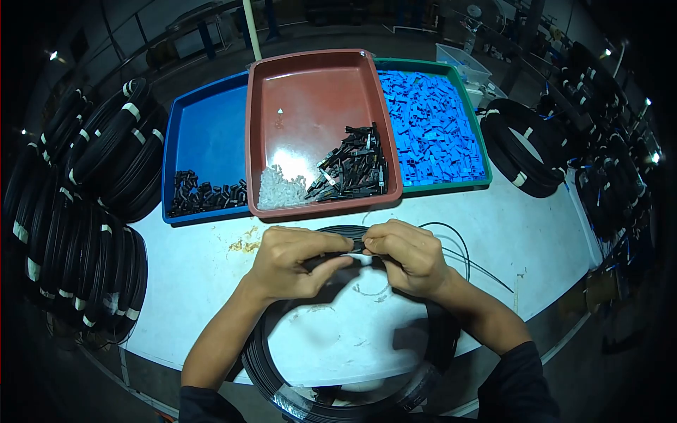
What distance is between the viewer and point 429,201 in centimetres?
39.7

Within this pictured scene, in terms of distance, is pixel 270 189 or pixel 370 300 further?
pixel 270 189

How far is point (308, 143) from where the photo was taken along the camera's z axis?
0.406 metres

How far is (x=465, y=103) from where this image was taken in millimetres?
397

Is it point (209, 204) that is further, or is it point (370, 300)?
point (209, 204)

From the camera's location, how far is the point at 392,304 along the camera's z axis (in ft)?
1.022

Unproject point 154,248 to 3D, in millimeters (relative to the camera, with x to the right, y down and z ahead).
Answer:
(-416, 79, 360)

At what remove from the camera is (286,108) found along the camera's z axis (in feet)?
1.353

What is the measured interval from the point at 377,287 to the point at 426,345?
12.9 centimetres

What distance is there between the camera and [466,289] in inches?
9.15

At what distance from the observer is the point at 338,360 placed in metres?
0.271

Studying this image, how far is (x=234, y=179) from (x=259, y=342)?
0.303m

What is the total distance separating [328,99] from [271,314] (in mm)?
424

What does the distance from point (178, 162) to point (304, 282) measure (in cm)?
42.9

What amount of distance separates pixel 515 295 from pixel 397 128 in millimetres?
411

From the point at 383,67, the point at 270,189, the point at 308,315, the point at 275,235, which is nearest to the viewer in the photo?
the point at 275,235

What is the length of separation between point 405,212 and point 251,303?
0.300 meters

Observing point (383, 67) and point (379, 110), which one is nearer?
point (379, 110)

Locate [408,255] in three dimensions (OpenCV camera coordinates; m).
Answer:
(0.069, 0.040, 0.199)

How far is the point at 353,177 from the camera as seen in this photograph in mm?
397

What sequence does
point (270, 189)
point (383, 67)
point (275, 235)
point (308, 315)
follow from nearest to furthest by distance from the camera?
point (275, 235), point (308, 315), point (270, 189), point (383, 67)

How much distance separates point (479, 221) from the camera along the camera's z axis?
1.210 ft

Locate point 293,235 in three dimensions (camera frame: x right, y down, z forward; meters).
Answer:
(-0.044, 0.022, 0.218)
